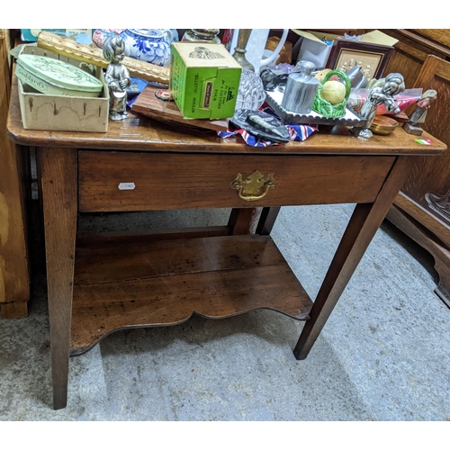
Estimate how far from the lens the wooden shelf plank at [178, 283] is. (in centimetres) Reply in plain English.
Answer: Measured from the camera, the wooden shelf plank at [178, 283] is 204 centimetres away.
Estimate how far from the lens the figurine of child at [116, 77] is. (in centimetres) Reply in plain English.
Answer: Measured from the camera, the figurine of child at [116, 77] is 139 centimetres away.
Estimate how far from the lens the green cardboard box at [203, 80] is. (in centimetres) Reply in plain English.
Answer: Measured from the camera, the green cardboard box at [203, 80] is 135 centimetres away.
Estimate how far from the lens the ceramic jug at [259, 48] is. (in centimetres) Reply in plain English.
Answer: Measured from the camera, the ceramic jug at [259, 48] is 169 centimetres away.
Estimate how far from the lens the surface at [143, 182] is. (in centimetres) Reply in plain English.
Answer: Measured from the camera, the surface at [143, 182] is 143 centimetres away.
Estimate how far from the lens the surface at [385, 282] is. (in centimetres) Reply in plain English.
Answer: Measured from the camera, the surface at [385, 282] is 263 centimetres away.
